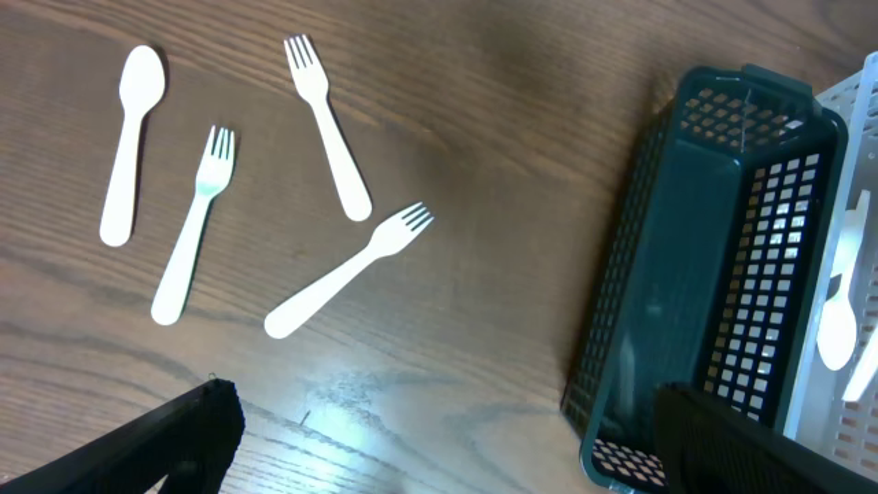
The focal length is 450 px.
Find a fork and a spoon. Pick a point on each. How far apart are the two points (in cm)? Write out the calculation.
Fork: at (394, 233), depth ≈ 36.5 cm
Spoon: at (141, 84), depth ≈ 35.9 cm
Offset across the image ≈ 23.9 cm
Depth offset = 36.5 - 35.9 = 0.6 cm
Total distance = sqrt(offset across the image^2 + depth offset^2) = sqrt(23.9^2 + 0.6^2) = 23.9 cm
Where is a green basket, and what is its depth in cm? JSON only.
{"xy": [703, 292], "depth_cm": 38.4}
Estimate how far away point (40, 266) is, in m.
0.346
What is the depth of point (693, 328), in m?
0.381
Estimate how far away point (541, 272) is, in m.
0.376
